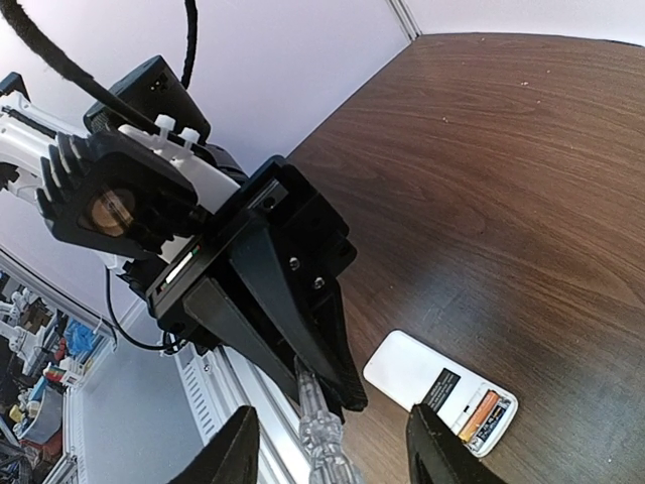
### Tell me whether the surface at (75,23) is closer to the camera than the surface at (402,395). Answer yes or no.
no

### Say whether the silvery screwdriver at (320,429) is located less than 4 cm from the camera that shot this. Answer yes or no.
no

### Please tell me the depth of the orange battery at (480,414) as seen from the camera. [centimetres]
21.4 cm

### Check the photo: how much farther is the surface at (565,52) than the white remote control at (418,376)? [centimetres]
14.7 cm

### closer to camera: the surface at (539,290) or the surface at (107,372)?
the surface at (539,290)

### I'd like the distance from the camera to the surface at (270,146). [centimetres]
67.8 cm

### What's the depth of the surface at (483,393) in this frame? [centimetres]
22.1 cm

